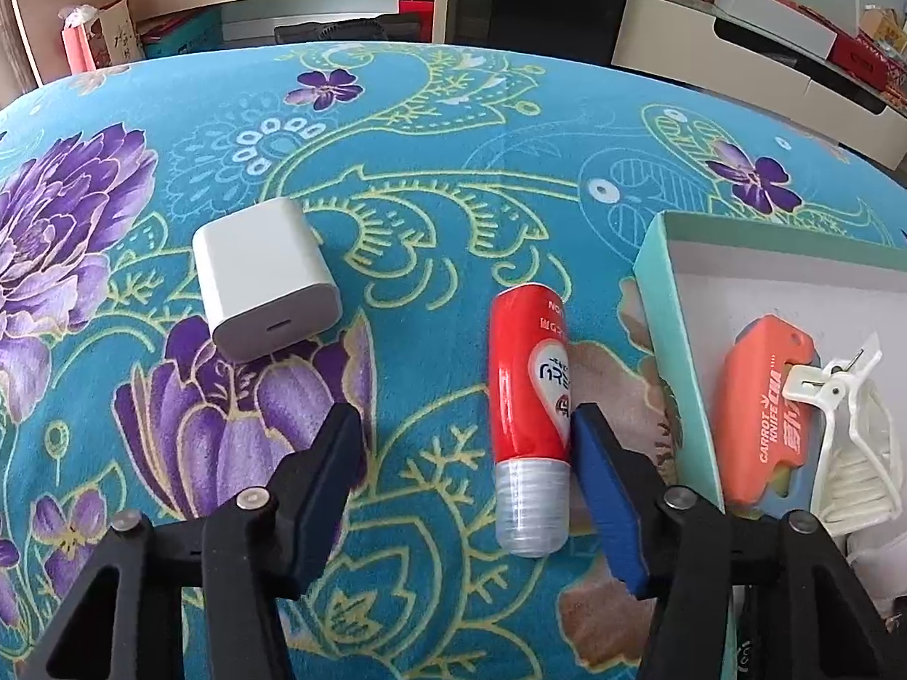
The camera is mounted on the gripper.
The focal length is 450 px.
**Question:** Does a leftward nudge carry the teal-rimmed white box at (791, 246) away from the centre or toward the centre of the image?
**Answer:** toward the centre

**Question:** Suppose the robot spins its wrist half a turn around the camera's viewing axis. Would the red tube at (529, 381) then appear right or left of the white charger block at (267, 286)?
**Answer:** left

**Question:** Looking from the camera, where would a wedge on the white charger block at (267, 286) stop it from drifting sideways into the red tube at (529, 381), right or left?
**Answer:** right

